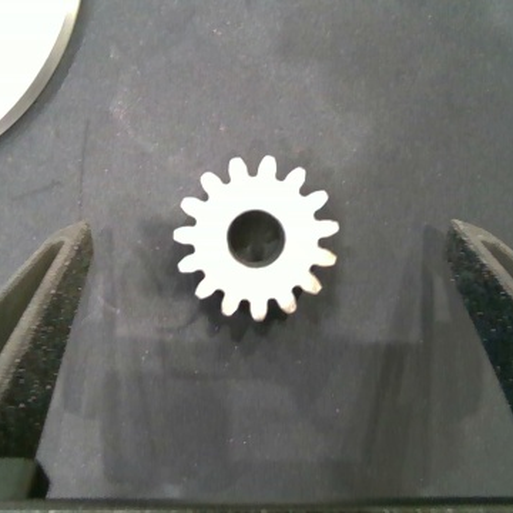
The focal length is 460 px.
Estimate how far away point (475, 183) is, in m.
0.138
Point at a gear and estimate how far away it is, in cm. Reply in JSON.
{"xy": [255, 234], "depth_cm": 14.2}
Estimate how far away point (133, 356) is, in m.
0.149
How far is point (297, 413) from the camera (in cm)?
14.7
